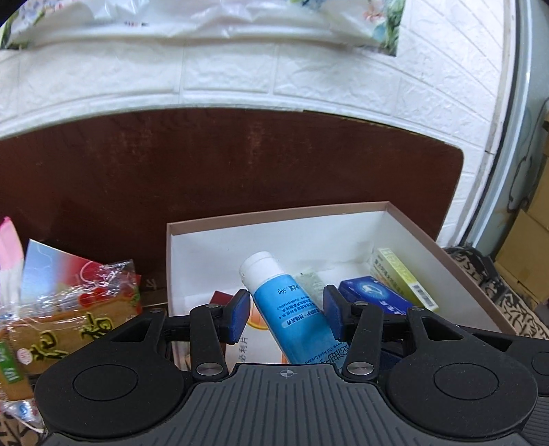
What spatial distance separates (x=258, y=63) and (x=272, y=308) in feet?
0.82

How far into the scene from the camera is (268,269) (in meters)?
0.15

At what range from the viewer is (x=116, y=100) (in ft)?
0.64

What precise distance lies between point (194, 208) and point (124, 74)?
0.17m

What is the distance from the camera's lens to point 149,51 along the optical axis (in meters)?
0.18

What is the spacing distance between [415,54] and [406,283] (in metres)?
0.35

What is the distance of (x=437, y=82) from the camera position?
0.34m

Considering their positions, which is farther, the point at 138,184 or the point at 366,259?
the point at 366,259

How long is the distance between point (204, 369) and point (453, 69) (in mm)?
561

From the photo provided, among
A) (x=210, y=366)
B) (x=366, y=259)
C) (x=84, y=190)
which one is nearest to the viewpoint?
(x=210, y=366)

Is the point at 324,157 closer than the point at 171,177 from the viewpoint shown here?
No

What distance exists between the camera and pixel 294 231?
1.061 feet

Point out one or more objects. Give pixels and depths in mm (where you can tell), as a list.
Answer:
- blue tube (292, 316): 130 mm
- blue carton (376, 297)
- open box (446, 261): 271 mm
- yellow-green carton (403, 280): 304 mm

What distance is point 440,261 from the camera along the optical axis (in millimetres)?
281

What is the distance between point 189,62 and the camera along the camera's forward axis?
208 mm

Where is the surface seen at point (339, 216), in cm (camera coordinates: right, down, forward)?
(7.4, -2.1, 33.9)

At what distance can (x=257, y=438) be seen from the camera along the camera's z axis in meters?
0.04

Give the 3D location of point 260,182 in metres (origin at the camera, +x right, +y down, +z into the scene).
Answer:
(-0.026, -0.057, 0.283)
